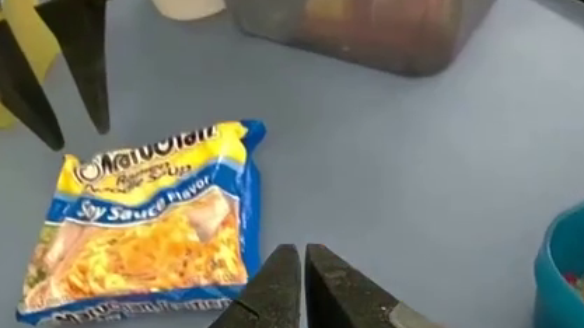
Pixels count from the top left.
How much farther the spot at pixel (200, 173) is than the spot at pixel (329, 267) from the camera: 15.3 cm.
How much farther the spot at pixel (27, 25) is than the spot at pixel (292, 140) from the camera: 8.3 cm.
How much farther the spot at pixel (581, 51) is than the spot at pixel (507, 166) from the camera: 4.0 cm.
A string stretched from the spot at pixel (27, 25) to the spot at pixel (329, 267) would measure 39.0 cm.
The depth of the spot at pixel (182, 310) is 23.5 cm.
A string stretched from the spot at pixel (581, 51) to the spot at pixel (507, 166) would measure 10.0 cm.
